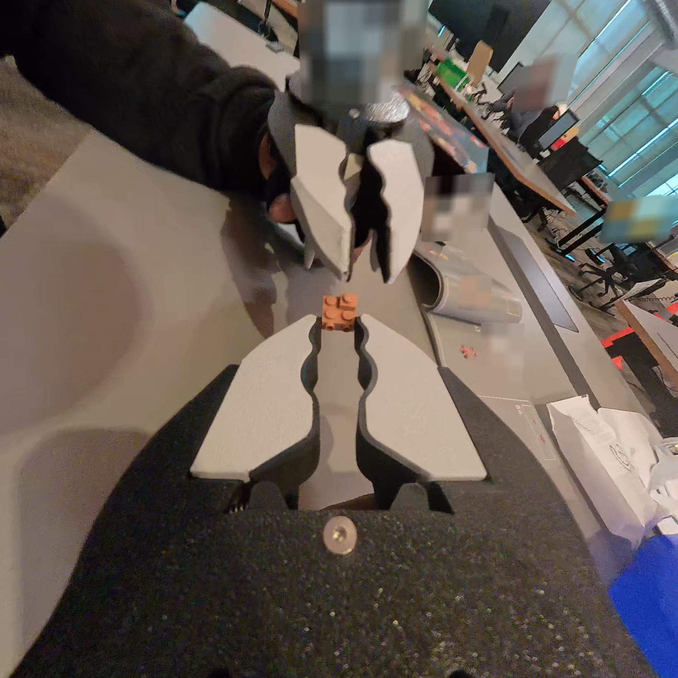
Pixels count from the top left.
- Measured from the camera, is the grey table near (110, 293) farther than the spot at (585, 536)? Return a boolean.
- false
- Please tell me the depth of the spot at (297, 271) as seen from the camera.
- Estimated at 0.254 metres.
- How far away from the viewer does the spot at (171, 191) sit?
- The camera is 0.234 metres from the spot at (171, 191).
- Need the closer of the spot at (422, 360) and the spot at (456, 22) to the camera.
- The nearer one is the spot at (422, 360).
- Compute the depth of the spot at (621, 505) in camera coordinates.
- Roughly 0.250 metres from the viewpoint.
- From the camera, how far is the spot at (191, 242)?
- 0.217 metres or so.
